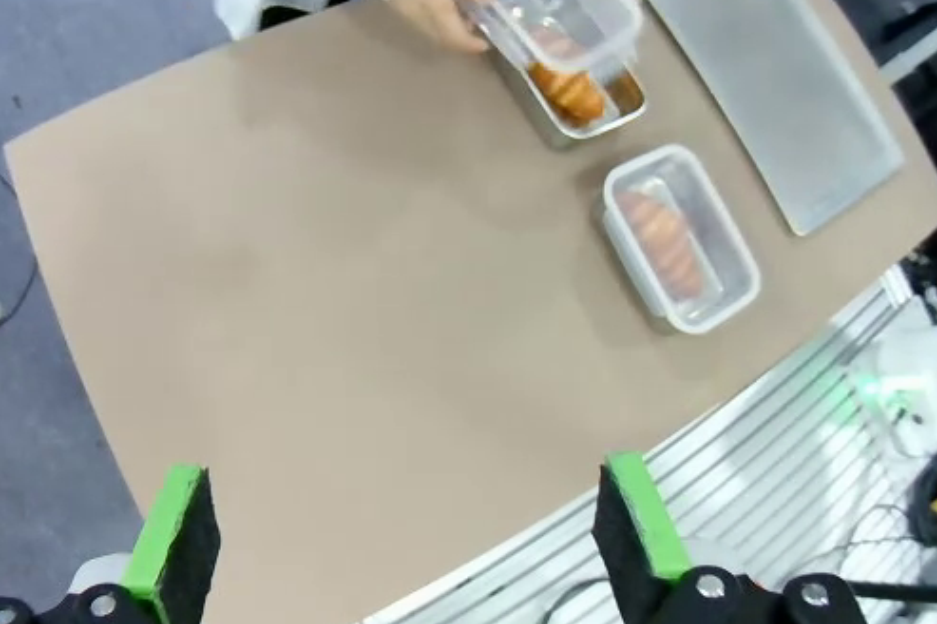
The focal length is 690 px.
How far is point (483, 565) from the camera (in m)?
0.757
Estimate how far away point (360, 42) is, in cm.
74.3
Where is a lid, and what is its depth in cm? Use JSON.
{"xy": [552, 14], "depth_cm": 68.0}
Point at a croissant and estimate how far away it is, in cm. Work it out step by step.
Location: (662, 229)
Edges: (640, 192), (698, 295)
Apparent span = sqrt((698 - 640)^2 + (295 - 192)^2) = 118 px
True span ≈ 13.1 cm
Depth = focal length * true span / apparent span = 690 * 13.1 / 118 = 76.6 cm
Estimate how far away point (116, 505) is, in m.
1.391
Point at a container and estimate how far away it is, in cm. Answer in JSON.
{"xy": [669, 175], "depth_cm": 73.9}
